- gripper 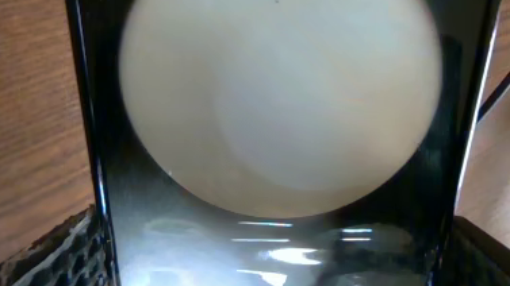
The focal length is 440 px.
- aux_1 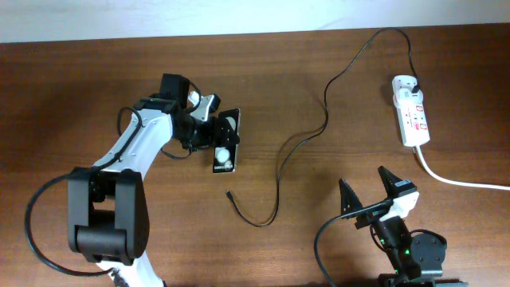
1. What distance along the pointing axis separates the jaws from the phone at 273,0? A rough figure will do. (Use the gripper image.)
8 millimetres
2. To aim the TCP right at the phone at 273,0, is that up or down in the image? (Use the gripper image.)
up
